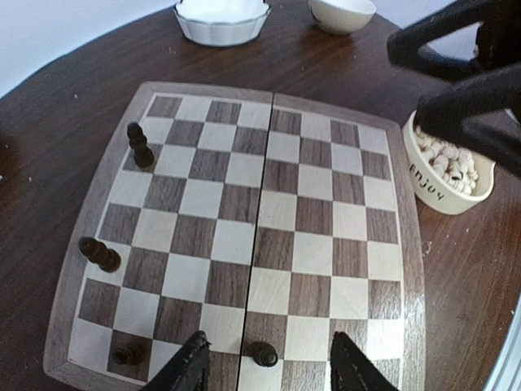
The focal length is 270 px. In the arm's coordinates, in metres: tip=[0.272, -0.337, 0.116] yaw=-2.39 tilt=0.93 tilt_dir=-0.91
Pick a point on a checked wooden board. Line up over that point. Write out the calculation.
Checked wooden board: at (266, 228)
Where the gripper would land: (256, 343)
Error right in the picture ≈ 0.005 m
Error up in the picture ≈ 0.082 m
Picture right, in the arm's axes = (cos(yaw), sin(yaw)) = (cos(-2.39), sin(-2.39)) = (-0.731, -0.683)
Picture up, in the arm's axes = (-sin(yaw), cos(yaw)) = (0.683, -0.731)
Move = error right * picture right + error up * picture up = 0.005 * (-0.731, -0.683) + 0.082 * (0.683, -0.731) = (0.052, -0.063) m
Target = tip + move = (0.272, -0.337) + (0.052, -0.063) = (0.324, -0.400) m
Length of the move = sqrt(0.052^2 + (-0.063)^2) = 0.082 m
Lined up already (within 0.02 m)? 0.082 >= 0.02, so no
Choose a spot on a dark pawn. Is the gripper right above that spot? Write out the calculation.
Dark pawn: at (102, 256)
Where the gripper would land: (256, 343)
Error right in the picture ≈ -0.102 m
Error up in the picture ≈ 0.043 m
Picture right, in the arm's axes = (cos(yaw), sin(yaw)) = (cos(-2.39), sin(-2.39)) = (-0.731, -0.683)
Picture up, in the arm's axes = (-sin(yaw), cos(yaw)) = (0.683, -0.731)
Move = error right * picture right + error up * picture up = -0.102 * (-0.731, -0.683) + 0.043 * (0.683, -0.731) = (0.104, 0.038) m
Target = tip + move = (0.272, -0.337) + (0.104, 0.038) = (0.376, -0.299) m
Length of the move = sqrt(0.104^2 + 0.038^2) = 0.111 m
Lined up (within 0.02 m)? 0.111 >= 0.02, so no
